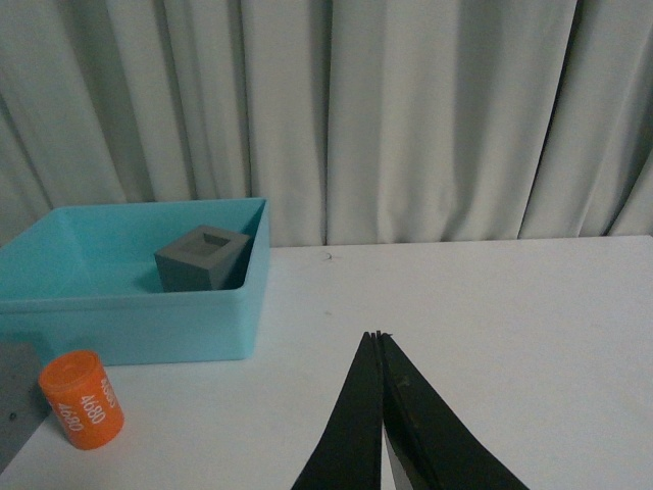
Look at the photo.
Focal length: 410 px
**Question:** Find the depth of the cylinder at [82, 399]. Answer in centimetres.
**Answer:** 34.0 cm

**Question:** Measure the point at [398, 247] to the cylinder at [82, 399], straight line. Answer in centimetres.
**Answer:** 48.4 cm

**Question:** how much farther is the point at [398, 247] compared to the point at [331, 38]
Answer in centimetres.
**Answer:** 15.2 cm

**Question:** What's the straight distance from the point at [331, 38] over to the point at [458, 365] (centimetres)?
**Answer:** 43.3 cm

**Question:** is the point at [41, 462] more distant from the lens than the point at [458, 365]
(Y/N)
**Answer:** N

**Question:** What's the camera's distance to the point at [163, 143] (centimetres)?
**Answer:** 58.0 cm

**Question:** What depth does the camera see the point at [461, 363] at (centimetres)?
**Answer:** 45.2 cm

